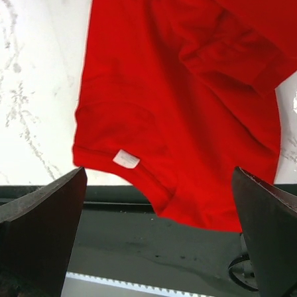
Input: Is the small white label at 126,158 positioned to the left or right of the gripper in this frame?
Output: Left.
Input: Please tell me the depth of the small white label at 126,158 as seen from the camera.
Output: 29.2 cm.
